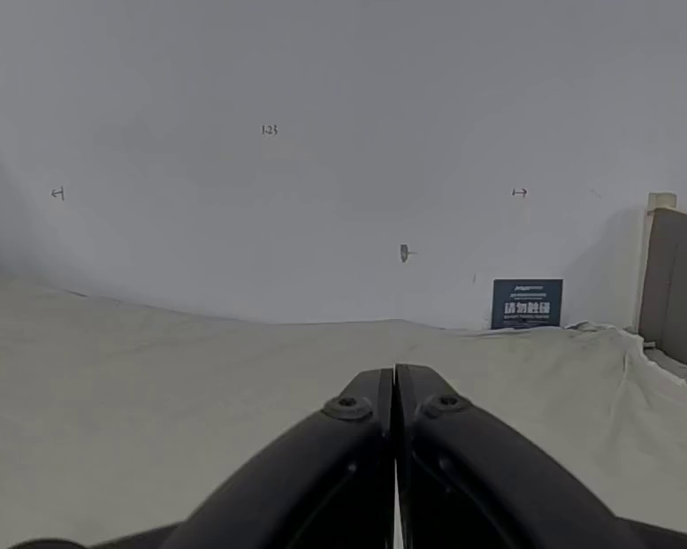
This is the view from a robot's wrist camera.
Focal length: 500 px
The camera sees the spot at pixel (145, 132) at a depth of 1.2 metres.
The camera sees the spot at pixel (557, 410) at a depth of 0.8 metres.
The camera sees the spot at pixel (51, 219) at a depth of 1.3 metres.
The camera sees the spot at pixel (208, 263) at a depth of 1.3 metres.
